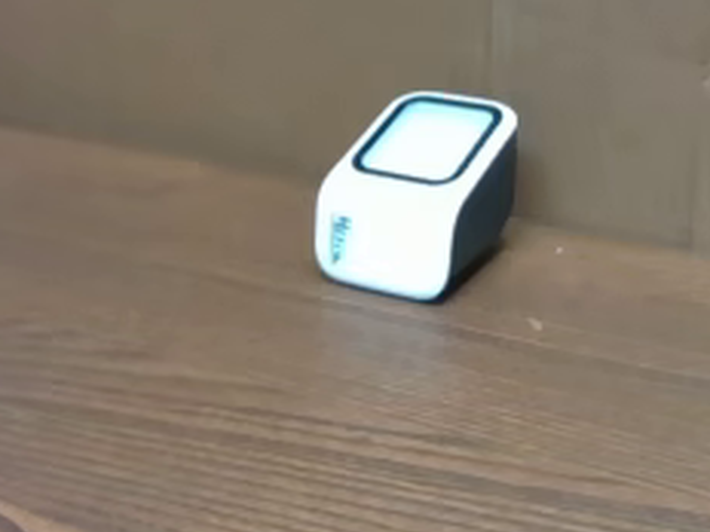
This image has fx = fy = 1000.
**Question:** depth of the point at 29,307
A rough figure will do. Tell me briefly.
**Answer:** 59 centimeters, roughly.

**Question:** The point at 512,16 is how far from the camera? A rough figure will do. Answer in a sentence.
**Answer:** It's roughly 64 centimeters from the lens.

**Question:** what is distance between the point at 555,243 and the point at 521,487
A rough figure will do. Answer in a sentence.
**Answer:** My estimate is 26 centimeters.

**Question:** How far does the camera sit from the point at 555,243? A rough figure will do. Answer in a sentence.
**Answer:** It's about 64 centimeters away.

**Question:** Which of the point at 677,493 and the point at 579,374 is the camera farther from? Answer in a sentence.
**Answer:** The point at 579,374 is more distant.

